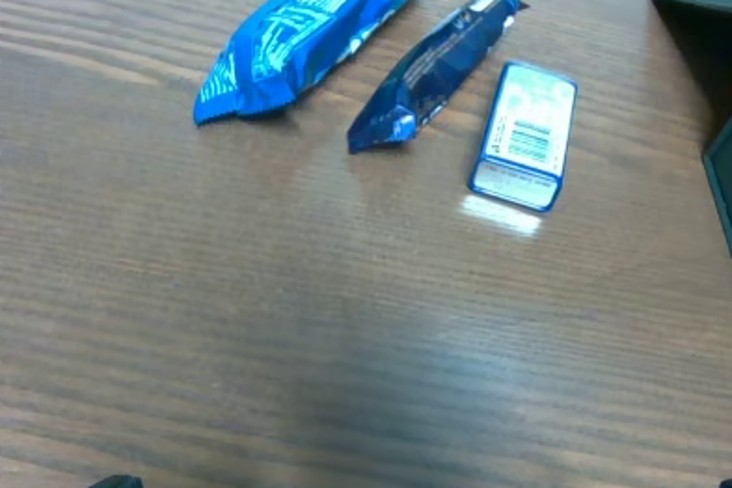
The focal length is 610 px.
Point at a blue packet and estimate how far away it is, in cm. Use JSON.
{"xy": [412, 94], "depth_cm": 26.8}
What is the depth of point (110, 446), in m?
0.190
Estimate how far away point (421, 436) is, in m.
0.211
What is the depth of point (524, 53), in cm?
35.1
